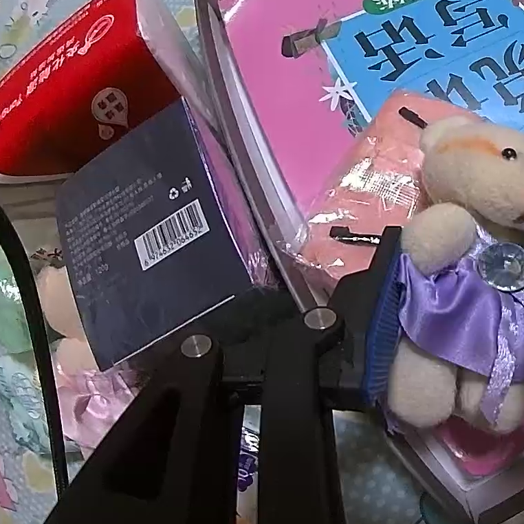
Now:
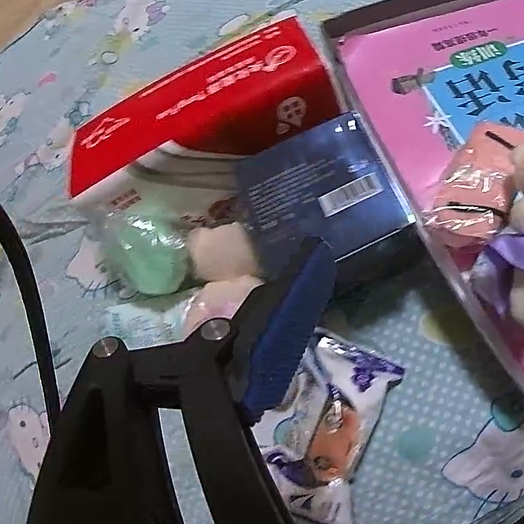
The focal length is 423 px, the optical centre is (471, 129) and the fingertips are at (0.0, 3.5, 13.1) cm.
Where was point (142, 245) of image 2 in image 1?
out of view
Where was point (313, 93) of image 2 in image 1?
[133, 78]
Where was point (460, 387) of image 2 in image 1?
[378, 475]
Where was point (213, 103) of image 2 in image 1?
[28, 109]
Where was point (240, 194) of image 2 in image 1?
[58, 232]
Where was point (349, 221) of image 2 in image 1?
[165, 280]
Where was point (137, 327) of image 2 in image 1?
[18, 385]
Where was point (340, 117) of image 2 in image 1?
[165, 110]
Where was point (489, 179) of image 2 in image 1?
[396, 188]
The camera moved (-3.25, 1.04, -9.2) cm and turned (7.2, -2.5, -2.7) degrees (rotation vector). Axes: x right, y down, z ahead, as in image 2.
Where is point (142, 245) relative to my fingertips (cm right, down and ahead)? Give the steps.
In image 1: out of view, so can't triangulate
Depth ≈ 16.3 cm
Right of the camera ≈ -17.0 cm
Down from the camera ≈ 5.9 cm
From the fingertips = (right, down, depth) - fingertips = (-17.0, 5.9, 16.3) - (0.0, 3.5, 13.1) = (-17.0, 2.4, 3.2) cm
Between the fingers? no
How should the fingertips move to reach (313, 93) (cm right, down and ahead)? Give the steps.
In image 1: (133, 78)
Lens distortion: too large to triangulate
Depth ≈ 21.5 cm
Right of the camera ≈ -8.5 cm
Down from the camera ≈ -1.9 cm
From the fingertips = (right, down, depth) - fingertips = (-8.5, -1.9, 21.5) - (0.0, 3.5, 13.1) = (-8.5, -5.4, 8.4) cm
Between the fingers? no
